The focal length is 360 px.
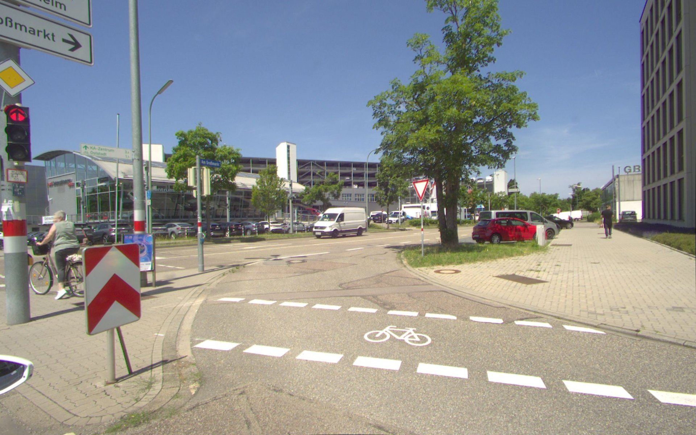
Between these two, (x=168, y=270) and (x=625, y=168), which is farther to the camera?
(x=625, y=168)

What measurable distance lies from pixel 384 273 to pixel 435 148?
7.29 meters

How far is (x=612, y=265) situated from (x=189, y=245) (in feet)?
70.9

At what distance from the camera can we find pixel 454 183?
15452mm

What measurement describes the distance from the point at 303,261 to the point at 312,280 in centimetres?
404

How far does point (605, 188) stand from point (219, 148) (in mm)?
83784

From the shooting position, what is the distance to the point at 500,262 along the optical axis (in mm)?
12016

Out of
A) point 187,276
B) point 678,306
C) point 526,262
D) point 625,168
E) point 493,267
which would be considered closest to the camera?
point 678,306

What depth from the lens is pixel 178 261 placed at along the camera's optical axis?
14.3 meters

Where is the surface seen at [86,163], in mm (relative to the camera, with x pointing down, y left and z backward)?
(-7434, 33407, -45445)

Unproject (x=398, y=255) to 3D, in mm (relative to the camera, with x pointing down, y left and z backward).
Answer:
(1271, -2175, -15320)

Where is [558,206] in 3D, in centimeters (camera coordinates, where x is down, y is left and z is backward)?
(-339, -4068, -6888)

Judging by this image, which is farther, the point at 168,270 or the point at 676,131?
the point at 676,131

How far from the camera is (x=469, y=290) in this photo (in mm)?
8168

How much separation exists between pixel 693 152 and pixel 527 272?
82.4ft

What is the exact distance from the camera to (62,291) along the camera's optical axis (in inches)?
287

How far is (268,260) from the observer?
14164 millimetres

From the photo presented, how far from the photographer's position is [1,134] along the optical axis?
5557 millimetres

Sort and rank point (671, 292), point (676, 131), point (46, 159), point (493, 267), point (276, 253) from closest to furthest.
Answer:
point (671, 292)
point (493, 267)
point (276, 253)
point (676, 131)
point (46, 159)

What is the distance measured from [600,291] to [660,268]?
3.91m

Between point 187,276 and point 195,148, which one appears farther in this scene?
point 195,148

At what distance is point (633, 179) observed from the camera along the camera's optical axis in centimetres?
5687

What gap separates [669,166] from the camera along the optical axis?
98.5ft
